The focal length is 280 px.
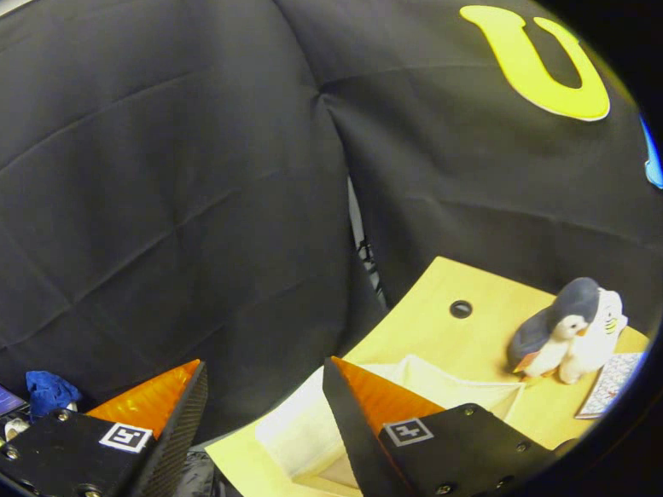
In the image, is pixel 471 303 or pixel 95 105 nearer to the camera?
pixel 95 105

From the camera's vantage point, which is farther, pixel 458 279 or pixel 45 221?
pixel 458 279

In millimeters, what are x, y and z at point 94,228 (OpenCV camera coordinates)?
(-501, -55, 442)

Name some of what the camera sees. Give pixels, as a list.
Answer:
- cream translucent storage box (306, 438)
- grey-and-white plush penguin (562, 332)
- patterned card (613, 383)

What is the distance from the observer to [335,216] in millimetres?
886

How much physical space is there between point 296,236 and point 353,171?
0.31m

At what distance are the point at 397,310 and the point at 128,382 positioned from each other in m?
0.80

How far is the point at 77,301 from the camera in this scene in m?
0.44

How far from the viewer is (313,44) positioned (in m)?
0.60

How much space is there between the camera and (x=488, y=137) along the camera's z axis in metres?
0.53

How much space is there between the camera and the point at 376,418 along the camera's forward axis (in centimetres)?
8.4

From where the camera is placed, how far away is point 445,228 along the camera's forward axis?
77.1cm

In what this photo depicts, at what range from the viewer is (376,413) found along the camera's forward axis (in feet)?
0.28

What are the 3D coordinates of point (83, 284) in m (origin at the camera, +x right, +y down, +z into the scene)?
(-0.556, 0.096, 0.449)

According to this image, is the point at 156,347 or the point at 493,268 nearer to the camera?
the point at 156,347

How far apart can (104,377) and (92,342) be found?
0.514 ft

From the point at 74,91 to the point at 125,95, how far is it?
0.13 m

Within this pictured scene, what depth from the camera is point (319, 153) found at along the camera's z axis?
2.529 ft
